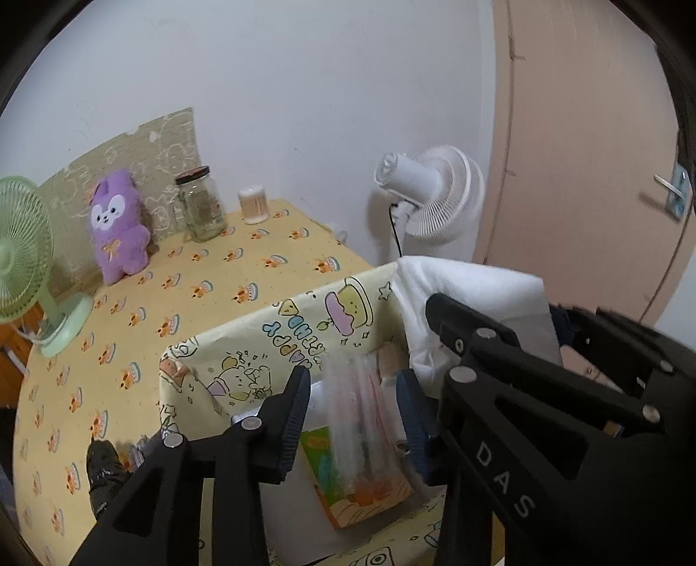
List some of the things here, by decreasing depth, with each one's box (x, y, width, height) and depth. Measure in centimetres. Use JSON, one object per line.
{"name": "white fan", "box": [374, 145, 111, 100], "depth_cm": 59.3}
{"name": "cotton swab container", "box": [238, 185, 31, 40], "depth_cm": 47.2}
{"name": "glass jar", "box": [171, 166, 56, 77], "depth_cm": 41.0}
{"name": "fabric storage basket", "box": [160, 263, 284, 303], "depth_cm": 16.0}

